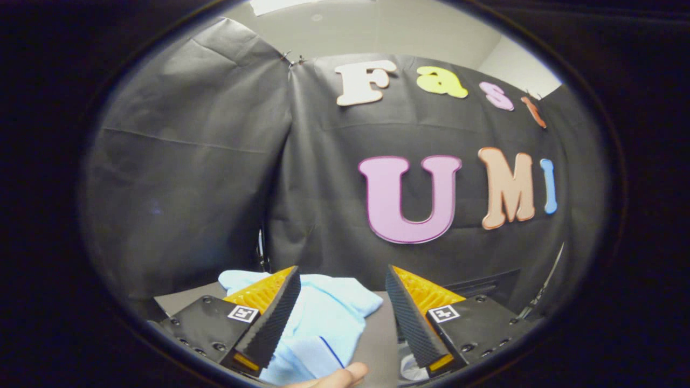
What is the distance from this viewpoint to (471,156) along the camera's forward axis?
0.494 metres

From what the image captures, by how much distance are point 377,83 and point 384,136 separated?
0.306 meters

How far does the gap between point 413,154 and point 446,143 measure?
0.136 m

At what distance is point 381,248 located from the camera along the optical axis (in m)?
0.547

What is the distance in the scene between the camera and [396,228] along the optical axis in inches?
21.22

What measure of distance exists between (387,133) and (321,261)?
55.3 cm

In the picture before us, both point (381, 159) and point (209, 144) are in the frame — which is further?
point (381, 159)

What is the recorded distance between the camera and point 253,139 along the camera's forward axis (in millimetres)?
503

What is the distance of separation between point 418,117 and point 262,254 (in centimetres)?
78.8

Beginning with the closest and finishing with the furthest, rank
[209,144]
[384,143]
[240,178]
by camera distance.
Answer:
[209,144] < [240,178] < [384,143]

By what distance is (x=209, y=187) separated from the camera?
37.8 centimetres

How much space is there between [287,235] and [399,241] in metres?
0.379

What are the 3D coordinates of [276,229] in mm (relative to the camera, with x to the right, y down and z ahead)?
(-259, 117, 582)

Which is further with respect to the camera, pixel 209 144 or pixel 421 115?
pixel 421 115

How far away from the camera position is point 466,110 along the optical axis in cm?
49.9

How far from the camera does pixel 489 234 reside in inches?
18.86

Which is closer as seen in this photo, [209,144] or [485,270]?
[209,144]

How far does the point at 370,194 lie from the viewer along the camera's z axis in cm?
55.8

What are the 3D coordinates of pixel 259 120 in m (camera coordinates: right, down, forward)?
(-0.325, -0.334, 0.515)

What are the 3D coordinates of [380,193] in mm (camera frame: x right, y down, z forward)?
(96, -29, 551)

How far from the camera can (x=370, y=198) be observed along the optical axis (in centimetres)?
55.7

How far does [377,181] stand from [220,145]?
0.512 m

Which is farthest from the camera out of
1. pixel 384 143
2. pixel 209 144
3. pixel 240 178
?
pixel 384 143
